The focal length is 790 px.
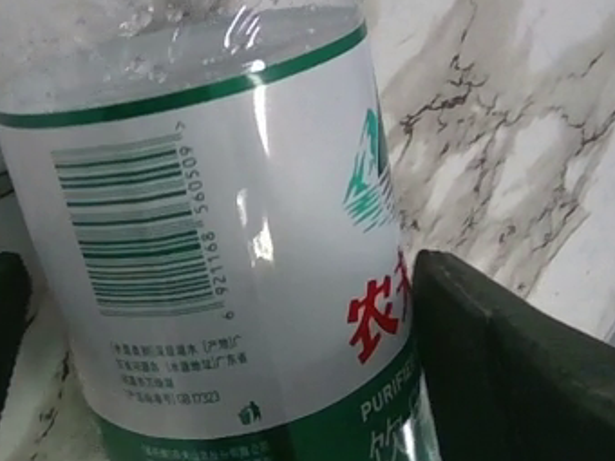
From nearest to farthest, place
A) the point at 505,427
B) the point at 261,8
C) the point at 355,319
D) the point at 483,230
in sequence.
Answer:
the point at 505,427, the point at 355,319, the point at 261,8, the point at 483,230

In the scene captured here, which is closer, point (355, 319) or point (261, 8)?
point (355, 319)

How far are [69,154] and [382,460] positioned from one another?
7.1 cm

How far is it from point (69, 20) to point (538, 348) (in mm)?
105

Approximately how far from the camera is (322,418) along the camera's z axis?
0.125 m

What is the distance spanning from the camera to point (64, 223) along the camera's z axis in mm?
115

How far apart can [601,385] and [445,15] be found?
15.0 centimetres

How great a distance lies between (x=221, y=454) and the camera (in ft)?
0.408

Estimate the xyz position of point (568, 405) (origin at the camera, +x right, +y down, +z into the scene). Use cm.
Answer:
(2.6, 1.7, 8.2)

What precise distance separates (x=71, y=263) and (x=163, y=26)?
0.064 metres

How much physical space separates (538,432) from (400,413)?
0.047 m

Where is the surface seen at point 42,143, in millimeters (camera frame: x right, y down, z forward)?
(-38, -12, 110)

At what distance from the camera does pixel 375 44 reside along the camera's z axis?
201 millimetres

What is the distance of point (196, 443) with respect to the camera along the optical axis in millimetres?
124

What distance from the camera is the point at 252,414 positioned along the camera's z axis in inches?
4.80

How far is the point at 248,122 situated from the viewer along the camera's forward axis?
0.106 metres

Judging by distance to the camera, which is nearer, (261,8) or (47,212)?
(47,212)

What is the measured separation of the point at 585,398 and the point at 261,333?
4.9cm

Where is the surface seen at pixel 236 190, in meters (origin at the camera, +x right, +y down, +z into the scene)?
(-0.010, -0.006, 0.108)

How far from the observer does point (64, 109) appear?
0.106 m

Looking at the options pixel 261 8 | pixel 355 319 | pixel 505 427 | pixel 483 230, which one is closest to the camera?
pixel 505 427

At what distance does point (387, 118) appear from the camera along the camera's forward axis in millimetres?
209
